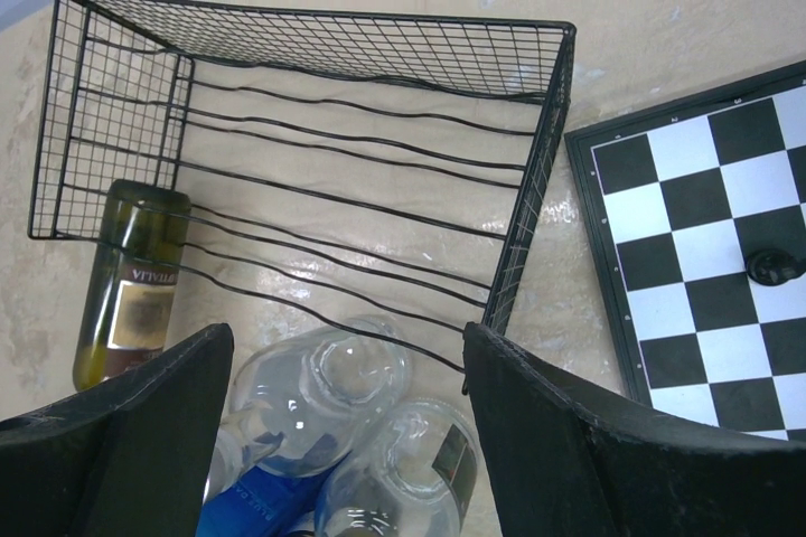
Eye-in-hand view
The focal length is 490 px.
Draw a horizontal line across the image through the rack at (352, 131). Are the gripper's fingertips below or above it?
below
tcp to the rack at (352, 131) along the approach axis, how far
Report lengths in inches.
~12.3 in
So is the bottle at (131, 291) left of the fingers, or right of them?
left
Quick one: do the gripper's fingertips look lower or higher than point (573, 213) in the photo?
lower
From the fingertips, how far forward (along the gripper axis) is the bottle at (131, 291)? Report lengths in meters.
~0.199 m
